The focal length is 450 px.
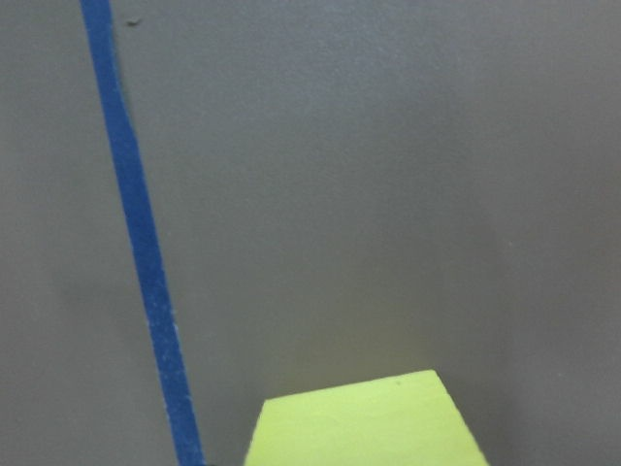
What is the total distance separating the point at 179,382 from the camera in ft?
0.536

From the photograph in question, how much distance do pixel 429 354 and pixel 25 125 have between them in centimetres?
16.4

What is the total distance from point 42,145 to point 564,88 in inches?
7.09

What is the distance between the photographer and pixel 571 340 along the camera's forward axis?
0.514ft

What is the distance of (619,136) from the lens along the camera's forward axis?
150 millimetres

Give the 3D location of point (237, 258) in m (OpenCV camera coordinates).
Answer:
(-0.026, 0.010, 0.159)

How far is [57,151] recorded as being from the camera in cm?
15.7

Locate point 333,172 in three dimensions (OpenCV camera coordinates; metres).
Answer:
(0.008, -0.020, 0.154)

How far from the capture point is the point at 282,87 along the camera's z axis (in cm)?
15.2

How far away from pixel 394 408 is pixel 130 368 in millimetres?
96

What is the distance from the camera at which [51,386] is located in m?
0.165

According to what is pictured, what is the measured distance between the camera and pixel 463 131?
0.151 meters

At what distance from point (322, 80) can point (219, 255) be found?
0.231 feet

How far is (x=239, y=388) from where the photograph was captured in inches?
6.40

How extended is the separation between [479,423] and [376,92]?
12.2 cm

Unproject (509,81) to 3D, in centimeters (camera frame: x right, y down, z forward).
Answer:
(6.7, -5.0, 14.9)

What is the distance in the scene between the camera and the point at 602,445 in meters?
0.160

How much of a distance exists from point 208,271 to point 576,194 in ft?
0.427
